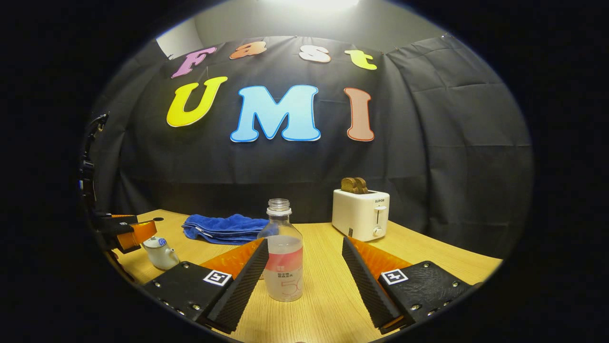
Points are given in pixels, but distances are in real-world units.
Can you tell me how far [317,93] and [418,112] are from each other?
0.598 m

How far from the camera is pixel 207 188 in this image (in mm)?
561

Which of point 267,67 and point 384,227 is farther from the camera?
point 267,67

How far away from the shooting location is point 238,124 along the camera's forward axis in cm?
57.6

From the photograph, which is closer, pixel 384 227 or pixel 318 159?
pixel 384 227

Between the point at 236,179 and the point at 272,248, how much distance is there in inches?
19.23

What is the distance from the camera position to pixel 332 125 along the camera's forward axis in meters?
0.629

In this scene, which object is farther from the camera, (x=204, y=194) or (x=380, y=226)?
(x=204, y=194)

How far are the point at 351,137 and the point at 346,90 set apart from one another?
0.965 ft

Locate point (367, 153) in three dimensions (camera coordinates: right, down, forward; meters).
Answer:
(0.283, -0.115, 0.651)

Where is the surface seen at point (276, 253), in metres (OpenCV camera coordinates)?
(-0.036, 0.109, 0.164)

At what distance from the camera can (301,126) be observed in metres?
0.609

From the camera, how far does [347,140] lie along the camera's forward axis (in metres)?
0.638

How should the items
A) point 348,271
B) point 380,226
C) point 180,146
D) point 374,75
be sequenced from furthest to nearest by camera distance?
1. point 374,75
2. point 180,146
3. point 380,226
4. point 348,271

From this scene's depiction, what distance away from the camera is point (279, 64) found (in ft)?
2.020

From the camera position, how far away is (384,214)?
0.398m

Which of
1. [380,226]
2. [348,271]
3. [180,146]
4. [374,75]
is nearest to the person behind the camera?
[348,271]

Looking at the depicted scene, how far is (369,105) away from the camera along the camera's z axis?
2.161ft

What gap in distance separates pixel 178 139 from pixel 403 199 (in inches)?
45.25

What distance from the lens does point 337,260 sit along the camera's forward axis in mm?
323

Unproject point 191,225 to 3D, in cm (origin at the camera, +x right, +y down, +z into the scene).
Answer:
(-37.4, 18.6, 37.1)

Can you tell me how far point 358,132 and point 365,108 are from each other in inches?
6.50

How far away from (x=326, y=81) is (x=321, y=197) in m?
0.644
